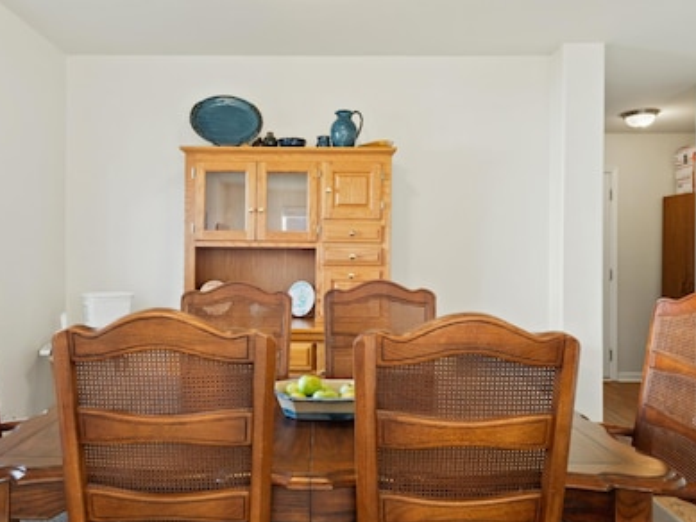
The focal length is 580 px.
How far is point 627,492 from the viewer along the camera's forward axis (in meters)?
1.33

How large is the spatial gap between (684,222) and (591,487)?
491cm

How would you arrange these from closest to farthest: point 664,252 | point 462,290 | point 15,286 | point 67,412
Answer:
point 67,412 < point 15,286 < point 462,290 < point 664,252

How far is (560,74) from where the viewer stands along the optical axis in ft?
11.9

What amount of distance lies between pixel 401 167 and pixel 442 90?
1.85 ft

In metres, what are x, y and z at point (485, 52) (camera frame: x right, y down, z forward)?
(0.86, -1.32, 3.75)

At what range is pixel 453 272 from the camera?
12.6 feet

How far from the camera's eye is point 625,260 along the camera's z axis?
5.85m

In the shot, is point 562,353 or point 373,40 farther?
point 373,40

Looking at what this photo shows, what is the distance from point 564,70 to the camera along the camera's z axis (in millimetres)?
3574

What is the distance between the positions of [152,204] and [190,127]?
0.56m

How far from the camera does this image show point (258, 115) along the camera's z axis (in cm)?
355

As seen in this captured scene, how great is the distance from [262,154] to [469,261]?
4.96 feet

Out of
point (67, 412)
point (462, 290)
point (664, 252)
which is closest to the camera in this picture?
point (67, 412)

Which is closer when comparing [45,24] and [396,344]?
[396,344]

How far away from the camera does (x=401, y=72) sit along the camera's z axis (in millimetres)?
3800

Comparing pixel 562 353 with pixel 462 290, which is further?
pixel 462 290

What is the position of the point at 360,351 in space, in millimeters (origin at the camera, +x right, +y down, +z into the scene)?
(22, 173, 1116)

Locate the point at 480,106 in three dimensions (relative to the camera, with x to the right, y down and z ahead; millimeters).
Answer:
(848, -1003, 3834)

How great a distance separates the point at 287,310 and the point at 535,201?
7.10 feet

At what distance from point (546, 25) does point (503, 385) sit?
2.75 metres

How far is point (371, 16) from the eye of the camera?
3.11 metres

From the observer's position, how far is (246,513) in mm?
1148
